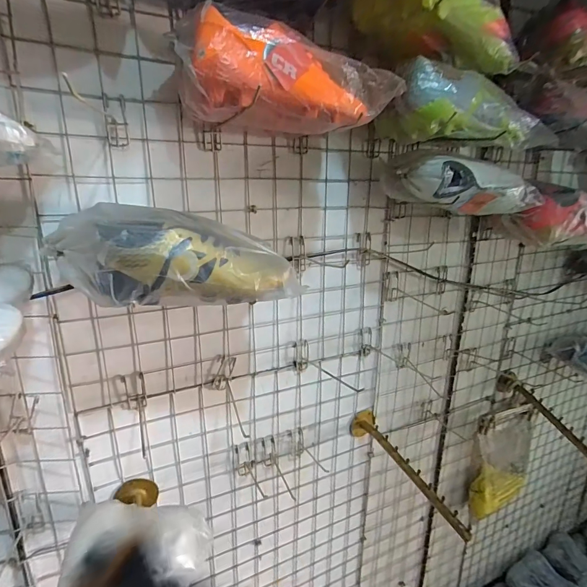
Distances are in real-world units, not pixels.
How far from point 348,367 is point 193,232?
0.501 m

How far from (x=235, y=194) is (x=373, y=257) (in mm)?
309

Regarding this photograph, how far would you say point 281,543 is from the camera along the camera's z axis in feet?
2.773

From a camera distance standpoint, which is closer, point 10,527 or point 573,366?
point 10,527

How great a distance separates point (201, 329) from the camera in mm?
627

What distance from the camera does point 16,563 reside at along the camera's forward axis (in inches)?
23.31

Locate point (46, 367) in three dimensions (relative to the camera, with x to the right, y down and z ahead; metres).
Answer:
(-0.369, 0.111, 0.538)

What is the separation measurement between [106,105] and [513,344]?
1.112m

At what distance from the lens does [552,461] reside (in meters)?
1.319

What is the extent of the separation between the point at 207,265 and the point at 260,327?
27.3 centimetres

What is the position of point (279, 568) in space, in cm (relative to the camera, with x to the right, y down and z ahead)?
(-3.3, 65.9, 86.3)

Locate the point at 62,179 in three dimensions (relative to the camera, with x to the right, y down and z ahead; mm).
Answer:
(-314, -155, 488)

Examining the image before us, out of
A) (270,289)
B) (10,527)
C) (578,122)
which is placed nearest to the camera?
(270,289)

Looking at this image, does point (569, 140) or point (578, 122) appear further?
point (569, 140)

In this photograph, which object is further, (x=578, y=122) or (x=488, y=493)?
(x=488, y=493)

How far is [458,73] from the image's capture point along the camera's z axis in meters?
0.517

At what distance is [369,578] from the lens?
1028 mm

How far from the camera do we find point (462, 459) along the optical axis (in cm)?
105.6

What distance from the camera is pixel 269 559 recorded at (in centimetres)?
84.3

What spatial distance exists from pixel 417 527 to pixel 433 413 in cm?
40.2

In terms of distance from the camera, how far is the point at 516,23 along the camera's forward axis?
2.232ft

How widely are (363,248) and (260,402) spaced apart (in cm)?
37.0

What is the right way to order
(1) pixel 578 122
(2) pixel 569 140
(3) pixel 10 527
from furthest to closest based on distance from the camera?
1. (2) pixel 569 140
2. (1) pixel 578 122
3. (3) pixel 10 527
